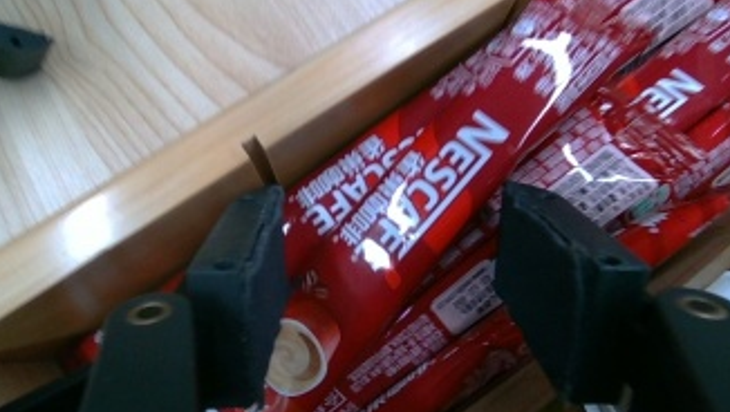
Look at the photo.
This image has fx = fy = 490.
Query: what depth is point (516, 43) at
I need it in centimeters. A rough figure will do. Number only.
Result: 10
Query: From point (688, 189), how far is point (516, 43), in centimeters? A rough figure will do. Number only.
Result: 4
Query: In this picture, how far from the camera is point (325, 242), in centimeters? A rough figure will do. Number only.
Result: 10
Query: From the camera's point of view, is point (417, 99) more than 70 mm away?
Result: yep
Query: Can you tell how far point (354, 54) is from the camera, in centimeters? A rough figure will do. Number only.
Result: 10
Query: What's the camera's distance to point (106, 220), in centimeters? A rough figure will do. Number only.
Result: 9
